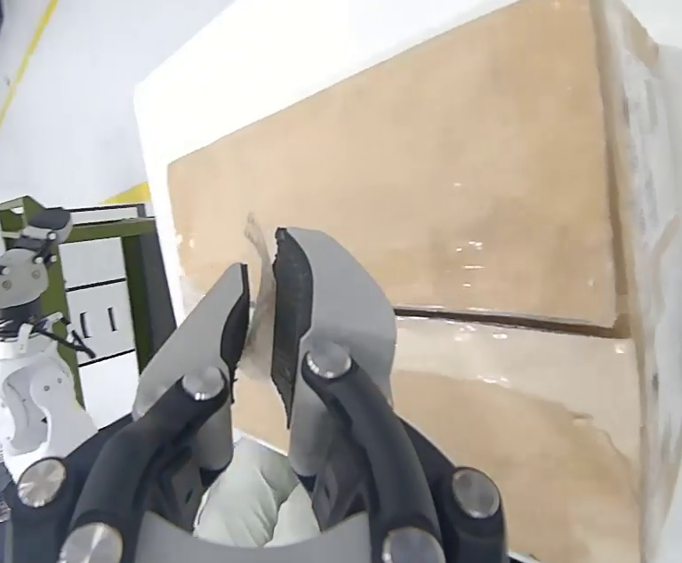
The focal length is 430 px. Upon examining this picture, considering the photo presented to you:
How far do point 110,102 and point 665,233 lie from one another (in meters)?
2.478

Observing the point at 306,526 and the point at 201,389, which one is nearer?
the point at 201,389

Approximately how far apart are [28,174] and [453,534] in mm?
4353

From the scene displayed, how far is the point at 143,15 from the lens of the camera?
5.575 feet

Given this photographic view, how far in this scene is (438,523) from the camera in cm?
6.9

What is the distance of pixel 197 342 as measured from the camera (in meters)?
0.093

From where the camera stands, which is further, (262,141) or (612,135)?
(262,141)

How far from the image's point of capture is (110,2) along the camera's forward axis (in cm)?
186.4

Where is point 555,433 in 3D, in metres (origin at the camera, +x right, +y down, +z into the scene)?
(0.085, 0.061, 0.184)

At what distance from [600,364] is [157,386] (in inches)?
6.16

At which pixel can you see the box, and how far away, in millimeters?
(427, 167), 193 millimeters

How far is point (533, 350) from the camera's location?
182 millimetres

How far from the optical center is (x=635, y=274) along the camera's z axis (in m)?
0.161

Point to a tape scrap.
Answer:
(254, 333)

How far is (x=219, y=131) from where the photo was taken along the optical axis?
1.776 ft

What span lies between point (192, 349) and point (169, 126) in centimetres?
63.3

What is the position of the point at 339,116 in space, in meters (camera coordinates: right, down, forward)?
(-0.002, -0.085, 0.219)

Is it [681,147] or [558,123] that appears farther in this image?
[681,147]

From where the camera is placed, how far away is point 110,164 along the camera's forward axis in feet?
7.163
